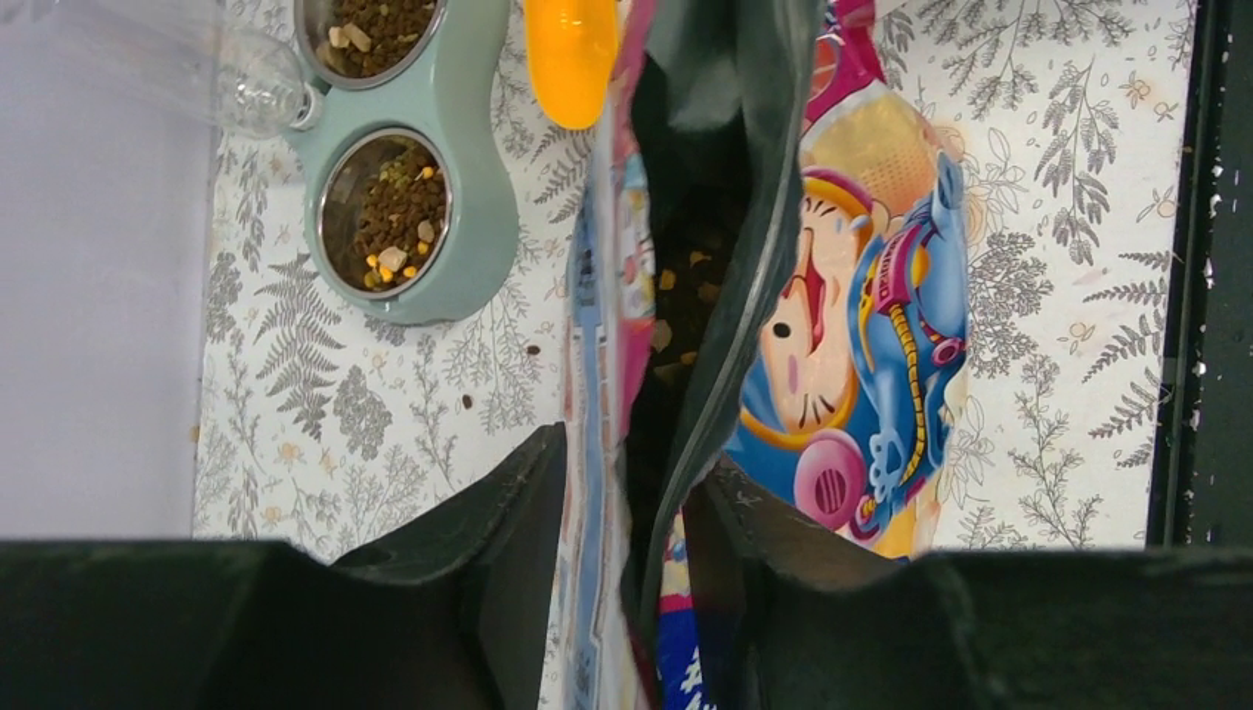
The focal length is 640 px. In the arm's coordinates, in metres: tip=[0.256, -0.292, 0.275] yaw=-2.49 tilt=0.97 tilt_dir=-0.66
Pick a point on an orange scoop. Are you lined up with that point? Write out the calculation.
Orange scoop: at (554, 62)
Where the gripper would land if it went straight down: (774, 413)
Offset right in the image ~ -0.125 m
Offset up in the image ~ 0.217 m
Image right, in the arm's axes = (cos(yaw), sin(yaw)) = (cos(-2.49), sin(-2.49)) = (-0.795, -0.606)
Image up, in the arm's axes = (-sin(yaw), cos(yaw)) = (0.606, -0.795)
Move = offset right * image right + offset up * image up = -0.125 * (-0.795, -0.606) + 0.217 * (0.606, -0.795) = (0.231, -0.097) m
Goal = tip + move = (0.256, -0.292) + (0.231, -0.097) = (0.487, -0.389) m
Length of the move = sqrt(0.231**2 + (-0.097)**2) = 0.251 m
Lined up (within 0.02 m)? 0.251 >= 0.02, so no
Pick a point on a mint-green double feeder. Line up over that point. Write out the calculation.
Mint-green double feeder: at (420, 104)
Where the gripper would land if it went straight down: (774, 413)
Offset right in the image ~ -0.224 m
Offset up in the image ~ 0.205 m
Image right, in the arm's axes = (cos(yaw), sin(yaw)) = (cos(-2.49), sin(-2.49)) = (-0.795, -0.606)
Image up, in the arm's axes = (-sin(yaw), cos(yaw)) = (0.606, -0.795)
Move = offset right * image right + offset up * image up = -0.224 * (-0.795, -0.606) + 0.205 * (0.606, -0.795) = (0.302, -0.027) m
Goal = tip + move = (0.256, -0.292) + (0.302, -0.027) = (0.558, -0.319) m
Length of the move = sqrt(0.302**2 + (-0.027)**2) = 0.303 m
Lined up before the move (within 0.02 m)? 0.303 >= 0.02, so no
